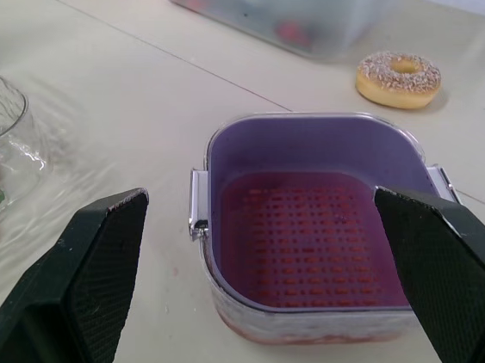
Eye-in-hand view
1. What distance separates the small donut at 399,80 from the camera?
35.7 centimetres
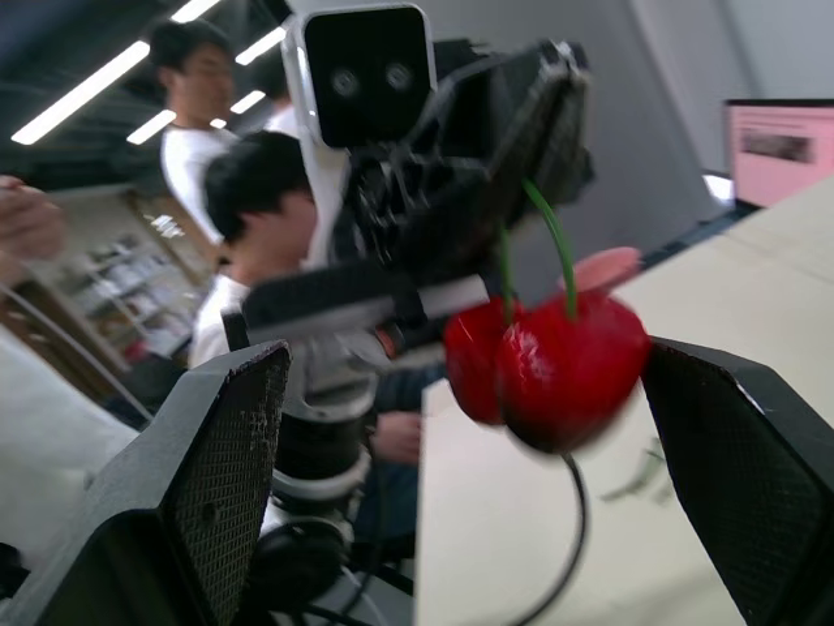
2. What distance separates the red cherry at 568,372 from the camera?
8.6 centimetres
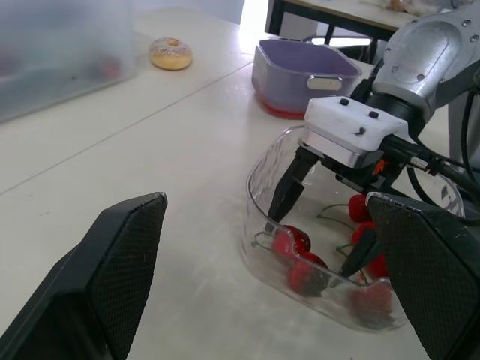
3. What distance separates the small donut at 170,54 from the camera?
51.1 centimetres
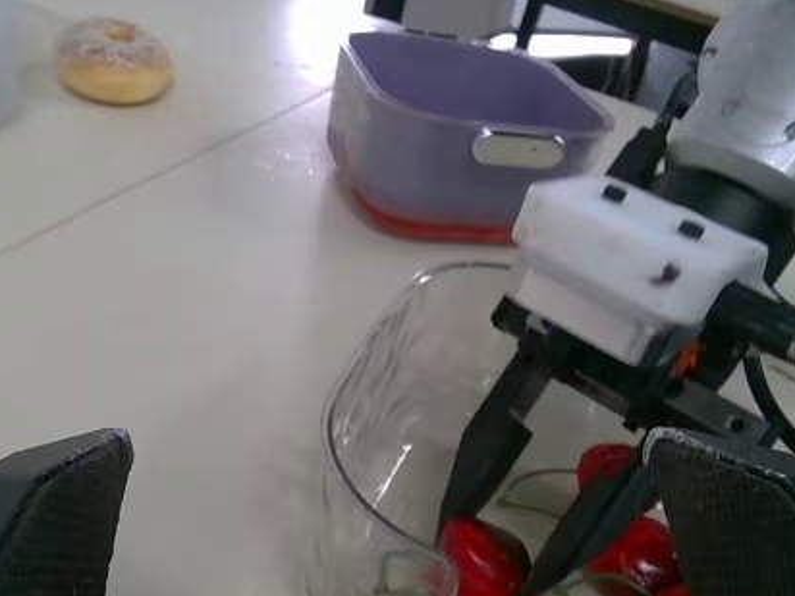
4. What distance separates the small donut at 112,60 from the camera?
49.6 centimetres
